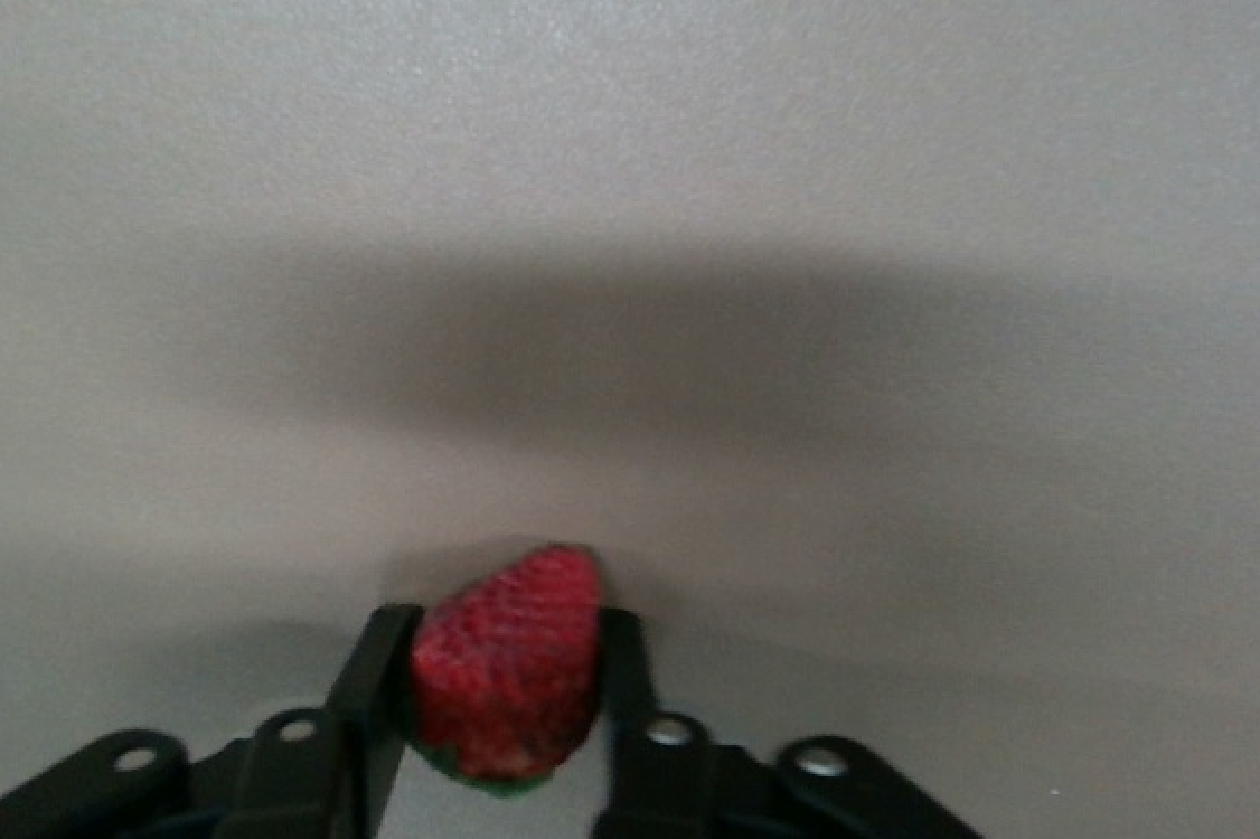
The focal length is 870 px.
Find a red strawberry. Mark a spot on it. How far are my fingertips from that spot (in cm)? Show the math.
Where the fingertips would meet: pixel (500, 662), depth ≈ 16.4 cm
Red strawberry: pixel (506, 654), depth ≈ 13.2 cm
Forward = object depth − fingertip depth = 13.2 − 16.4 = -3.2 cm
Right of the fingertips ≈ 0.3 cm
Down from the fingertips ≈ -1.3 cm
Distance = √(forward² + right² + down²) = √((-3.2)² + 0.3² + (-1.3)²) = 3.5 cm
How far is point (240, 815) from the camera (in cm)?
9.2
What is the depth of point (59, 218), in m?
0.140
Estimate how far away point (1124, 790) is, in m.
0.153
